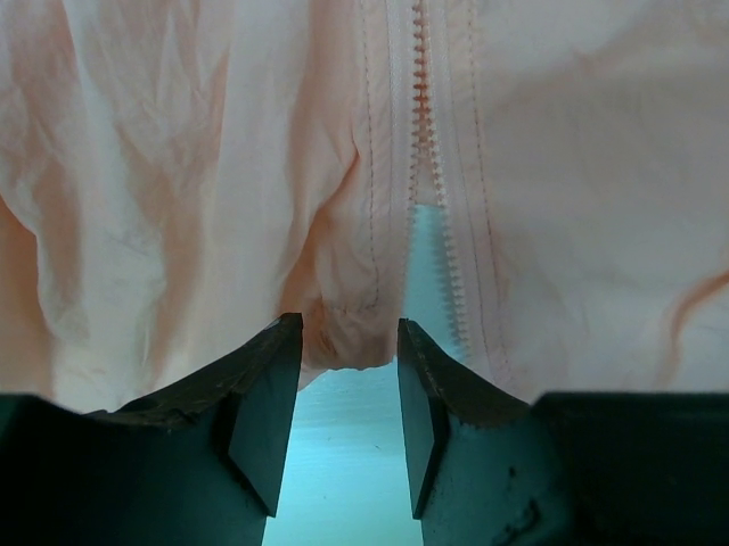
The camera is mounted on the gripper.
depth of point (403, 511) 197 mm.
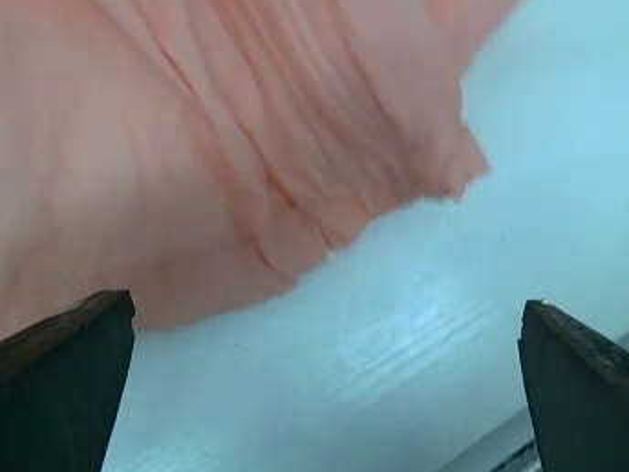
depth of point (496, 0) 249 mm.
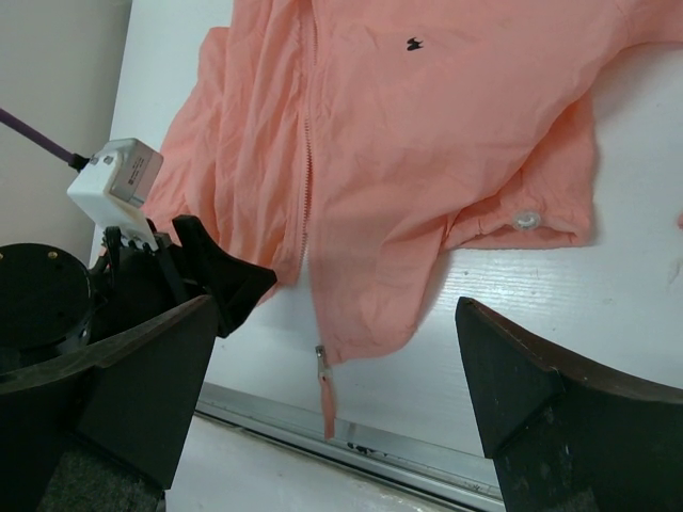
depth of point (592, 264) 280 mm.
